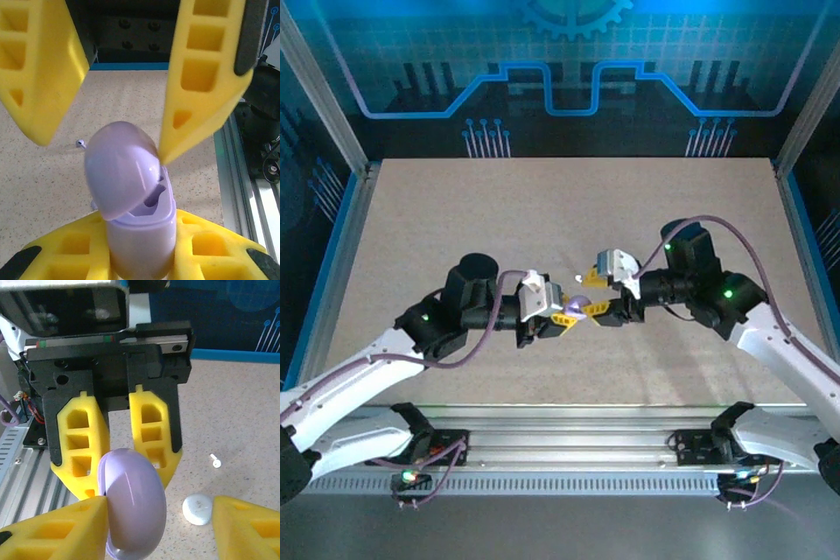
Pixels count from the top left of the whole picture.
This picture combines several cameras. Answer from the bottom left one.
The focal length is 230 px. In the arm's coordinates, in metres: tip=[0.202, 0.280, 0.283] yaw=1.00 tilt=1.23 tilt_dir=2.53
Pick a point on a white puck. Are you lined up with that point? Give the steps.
White puck: at (197, 508)
Going straight down, the gripper lands at: (161, 507)
Gap right in the picture ≈ 0.084 m
Gap up in the picture ≈ 0.108 m
Picture right, in the arm's axes = (cos(yaw), sin(yaw)) = (cos(1.00), sin(1.00)) = (0.540, 0.841)
Picture up, in the arm's axes = (-sin(yaw), cos(yaw)) = (-0.841, 0.540)
Move = gap right * picture right + gap up * picture up = 0.084 * (0.540, 0.841) + 0.108 * (-0.841, 0.540) = (-0.045, 0.129) m
New position = tip + move = (0.202, 0.280) + (-0.045, 0.129) = (0.157, 0.409) m
Length of the move = sqrt((-0.045)^2 + 0.129^2) = 0.137 m
Lined up (within 0.02 m)? 0.137 >= 0.02, so no
